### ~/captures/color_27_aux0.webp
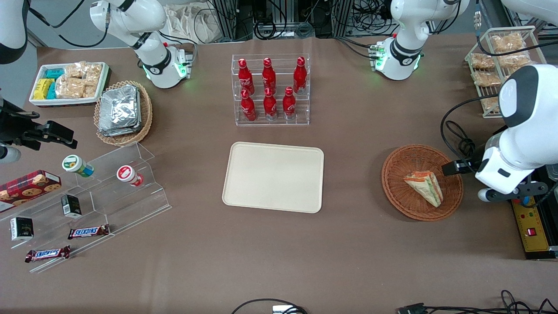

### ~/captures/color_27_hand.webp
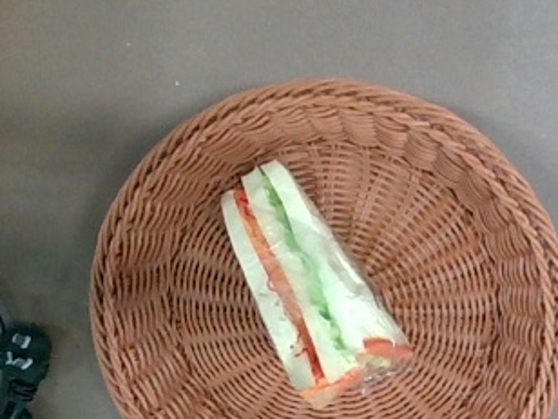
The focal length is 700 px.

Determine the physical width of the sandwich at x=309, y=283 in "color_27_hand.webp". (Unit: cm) 6 cm
